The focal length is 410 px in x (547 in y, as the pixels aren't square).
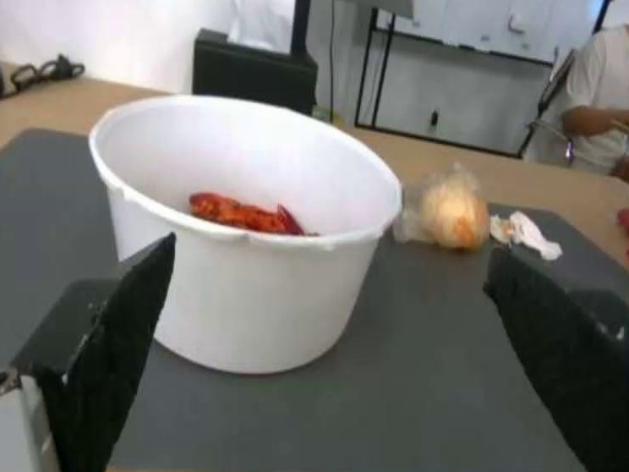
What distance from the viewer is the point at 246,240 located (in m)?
0.22

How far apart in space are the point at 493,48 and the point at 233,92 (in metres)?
2.71

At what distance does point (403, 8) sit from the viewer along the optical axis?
1722mm

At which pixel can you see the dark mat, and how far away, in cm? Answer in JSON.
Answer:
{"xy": [418, 377], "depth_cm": 31.8}

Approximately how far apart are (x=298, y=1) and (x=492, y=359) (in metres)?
0.72

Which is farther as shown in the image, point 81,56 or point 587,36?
point 587,36

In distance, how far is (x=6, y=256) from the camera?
1.031 ft

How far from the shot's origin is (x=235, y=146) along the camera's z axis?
1.322 ft

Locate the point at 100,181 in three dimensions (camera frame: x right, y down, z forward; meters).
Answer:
(-0.233, -0.045, 0.438)

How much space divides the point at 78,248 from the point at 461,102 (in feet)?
10.42

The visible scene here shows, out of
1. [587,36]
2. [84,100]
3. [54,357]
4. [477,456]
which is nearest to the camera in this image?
[54,357]

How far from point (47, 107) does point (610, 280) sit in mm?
782

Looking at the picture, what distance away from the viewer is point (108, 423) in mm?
87

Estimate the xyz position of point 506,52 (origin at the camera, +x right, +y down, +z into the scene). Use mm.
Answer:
(1325, -946, 2912)

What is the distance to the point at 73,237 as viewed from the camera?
13.90 inches

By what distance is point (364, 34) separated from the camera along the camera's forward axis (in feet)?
9.20

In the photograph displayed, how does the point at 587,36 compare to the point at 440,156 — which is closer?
the point at 440,156

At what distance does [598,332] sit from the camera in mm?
87
